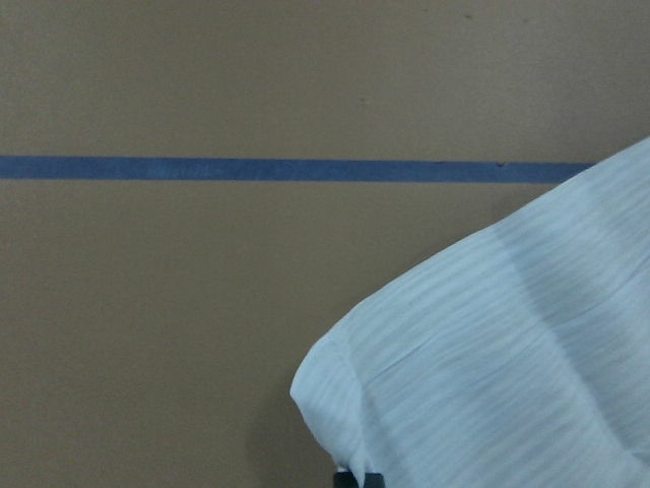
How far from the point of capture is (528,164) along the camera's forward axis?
0.210 m

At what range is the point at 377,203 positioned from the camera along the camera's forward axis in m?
0.198

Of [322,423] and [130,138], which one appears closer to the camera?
[322,423]

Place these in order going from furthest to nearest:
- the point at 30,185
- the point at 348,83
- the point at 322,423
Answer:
the point at 348,83 → the point at 30,185 → the point at 322,423

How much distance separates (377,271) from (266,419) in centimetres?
7.0

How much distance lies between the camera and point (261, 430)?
17.2 centimetres

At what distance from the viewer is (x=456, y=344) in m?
0.184

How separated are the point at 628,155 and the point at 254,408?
0.194m

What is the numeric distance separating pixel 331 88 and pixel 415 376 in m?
0.127

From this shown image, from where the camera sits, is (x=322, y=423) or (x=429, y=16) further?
(x=429, y=16)

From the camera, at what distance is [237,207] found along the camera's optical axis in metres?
0.192

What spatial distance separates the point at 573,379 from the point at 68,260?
0.658 feet

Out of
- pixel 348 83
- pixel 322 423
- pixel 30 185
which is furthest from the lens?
pixel 348 83

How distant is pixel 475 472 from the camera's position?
0.571ft

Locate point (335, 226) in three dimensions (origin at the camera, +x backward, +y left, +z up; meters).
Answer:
(-0.194, -0.004, 0.008)

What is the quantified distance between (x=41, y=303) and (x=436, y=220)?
0.518 ft

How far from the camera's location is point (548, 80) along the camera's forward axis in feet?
0.724

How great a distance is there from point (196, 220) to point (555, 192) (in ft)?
0.496

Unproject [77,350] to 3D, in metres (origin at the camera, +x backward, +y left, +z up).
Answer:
(-0.174, 0.091, -0.038)

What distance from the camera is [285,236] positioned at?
191mm

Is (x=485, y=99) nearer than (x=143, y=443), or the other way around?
(x=143, y=443)

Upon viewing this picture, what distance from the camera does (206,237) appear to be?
0.617 ft

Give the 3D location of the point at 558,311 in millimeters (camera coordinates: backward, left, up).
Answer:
(-190, -94, -26)
